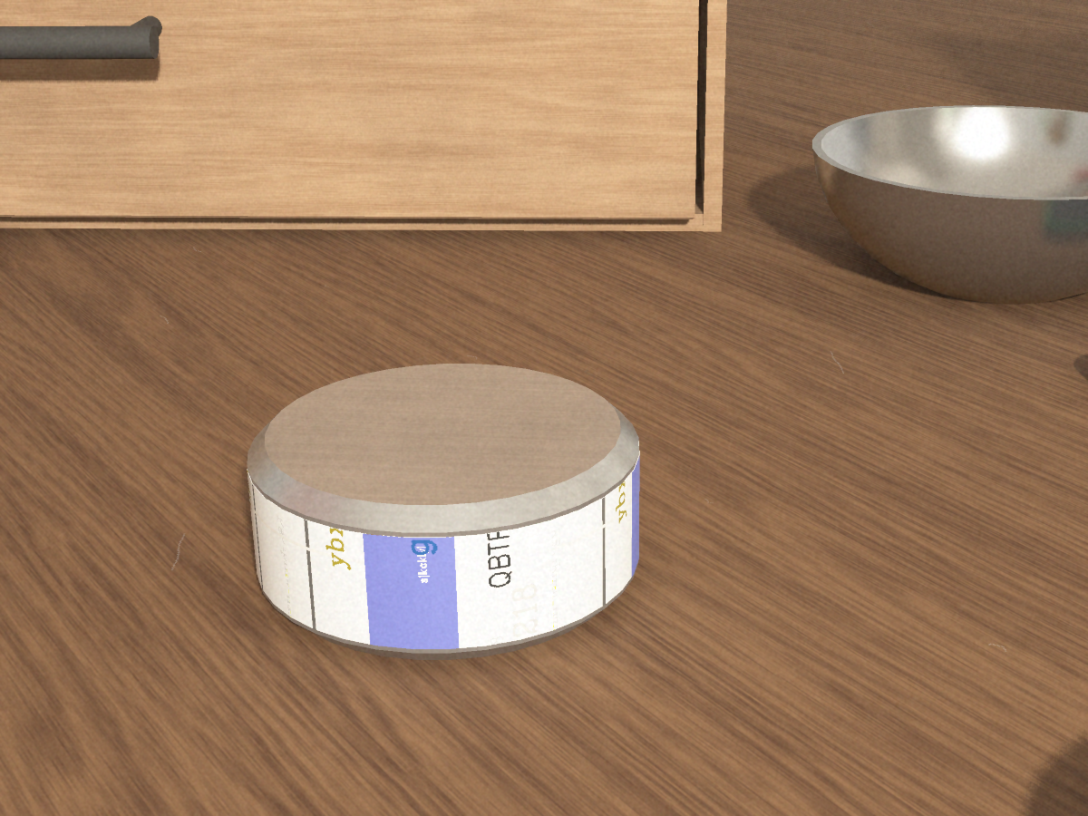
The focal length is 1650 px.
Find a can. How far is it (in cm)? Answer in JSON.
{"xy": [445, 510], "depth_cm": 32.2}
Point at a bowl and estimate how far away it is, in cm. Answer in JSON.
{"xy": [961, 225], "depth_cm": 49.3}
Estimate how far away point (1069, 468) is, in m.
0.416
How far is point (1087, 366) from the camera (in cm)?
48.0
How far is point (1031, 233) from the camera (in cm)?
48.9
